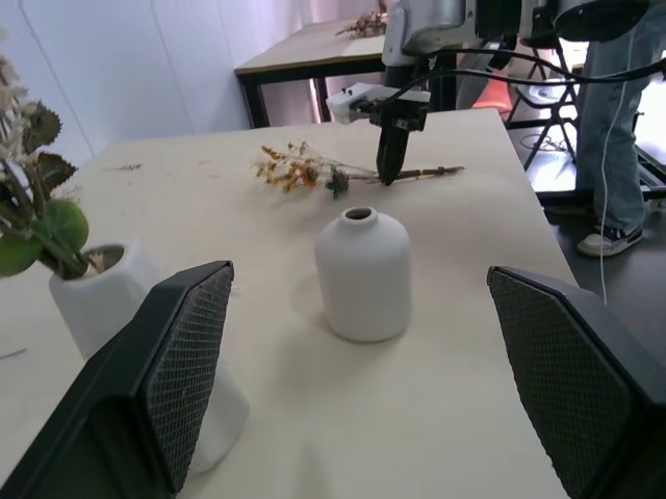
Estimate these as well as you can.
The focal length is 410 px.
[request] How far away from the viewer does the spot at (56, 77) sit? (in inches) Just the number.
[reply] 28
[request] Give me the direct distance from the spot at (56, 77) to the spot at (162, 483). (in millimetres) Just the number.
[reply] 867
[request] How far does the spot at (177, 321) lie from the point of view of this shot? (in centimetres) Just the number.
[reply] 7
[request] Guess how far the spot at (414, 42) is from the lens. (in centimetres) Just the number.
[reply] 40
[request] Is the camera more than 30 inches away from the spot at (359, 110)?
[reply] No
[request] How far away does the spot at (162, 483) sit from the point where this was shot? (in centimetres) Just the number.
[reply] 7
